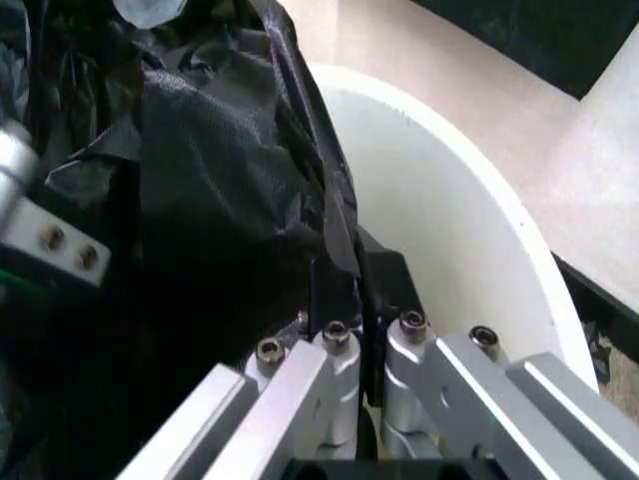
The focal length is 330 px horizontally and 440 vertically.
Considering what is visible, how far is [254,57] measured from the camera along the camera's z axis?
0.446ft

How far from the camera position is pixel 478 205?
0.619 ft

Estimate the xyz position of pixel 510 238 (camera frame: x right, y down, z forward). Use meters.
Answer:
(0.108, -0.001, 0.175)

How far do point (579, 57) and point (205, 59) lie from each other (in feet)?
1.087

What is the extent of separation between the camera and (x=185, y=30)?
14.5 cm

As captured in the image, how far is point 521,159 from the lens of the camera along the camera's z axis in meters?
0.404

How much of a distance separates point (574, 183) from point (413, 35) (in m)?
0.236

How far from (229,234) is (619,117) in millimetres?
403

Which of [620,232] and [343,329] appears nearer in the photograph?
[343,329]

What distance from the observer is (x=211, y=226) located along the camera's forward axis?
5.40 inches

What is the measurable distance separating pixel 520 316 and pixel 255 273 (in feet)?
0.464

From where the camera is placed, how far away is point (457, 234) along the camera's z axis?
8.06 inches

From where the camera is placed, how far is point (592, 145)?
0.350m

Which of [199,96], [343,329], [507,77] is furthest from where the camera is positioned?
[507,77]

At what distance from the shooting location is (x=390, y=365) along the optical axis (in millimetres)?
90

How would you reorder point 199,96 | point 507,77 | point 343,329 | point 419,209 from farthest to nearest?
point 507,77 > point 419,209 > point 199,96 > point 343,329

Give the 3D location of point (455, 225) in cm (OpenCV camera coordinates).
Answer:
(9.0, -0.7, 20.5)

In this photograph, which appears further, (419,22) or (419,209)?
(419,22)

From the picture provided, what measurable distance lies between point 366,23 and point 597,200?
32.9 cm

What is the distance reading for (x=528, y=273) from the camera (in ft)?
0.548

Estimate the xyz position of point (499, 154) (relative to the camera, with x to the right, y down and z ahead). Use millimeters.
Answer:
(241, -83, 417)

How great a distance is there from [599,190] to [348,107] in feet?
1.119

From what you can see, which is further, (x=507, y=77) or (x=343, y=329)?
(x=507, y=77)
